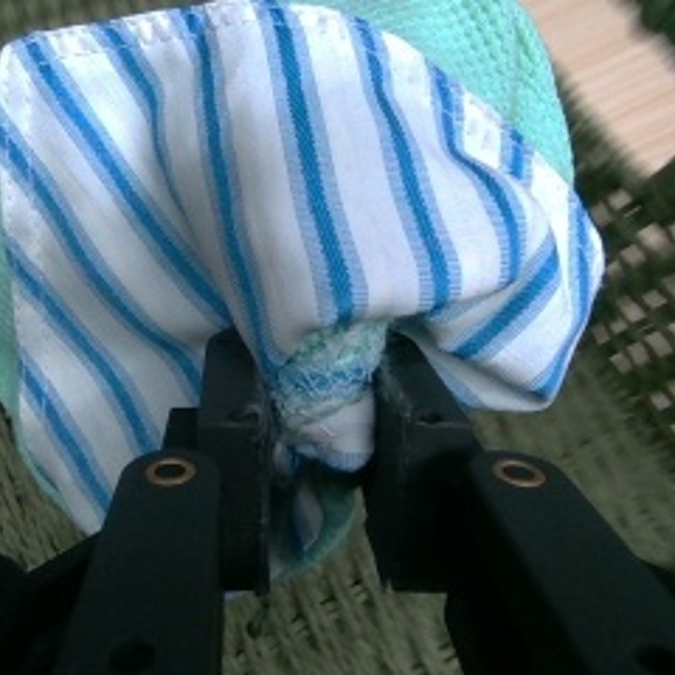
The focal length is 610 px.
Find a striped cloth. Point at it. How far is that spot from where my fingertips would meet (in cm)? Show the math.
Where the fingertips would meet: pixel (305, 378), depth ≈ 11.4 cm
Striped cloth: pixel (268, 184), depth ≈ 8.1 cm
Ahead = object depth - fingertip depth = 8.1 - 11.4 = -3.3 cm
Right of the fingertips ≈ -0.8 cm
Down from the fingertips ≈ -2.8 cm
Total distance = √(ahead² + right² + down²) = √((-3.3)² + (-0.8)² + (-2.8)²) = 4.4 cm
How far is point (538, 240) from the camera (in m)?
0.086
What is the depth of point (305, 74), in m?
0.082
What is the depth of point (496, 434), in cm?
20.9
